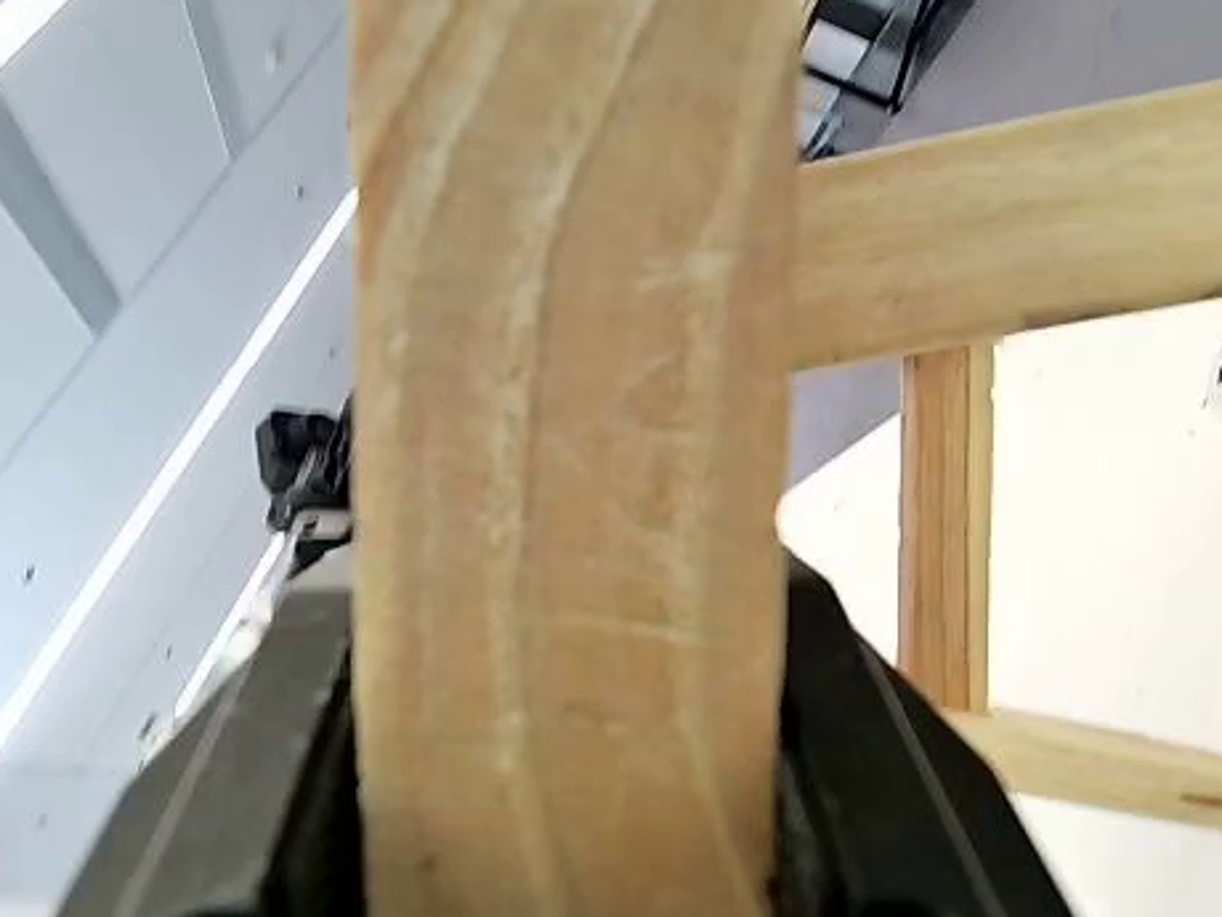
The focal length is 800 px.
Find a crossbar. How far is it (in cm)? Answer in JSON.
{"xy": [1106, 200], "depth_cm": 9.3}
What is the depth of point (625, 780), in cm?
6.0
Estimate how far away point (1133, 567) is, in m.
0.358
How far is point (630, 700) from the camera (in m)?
0.060
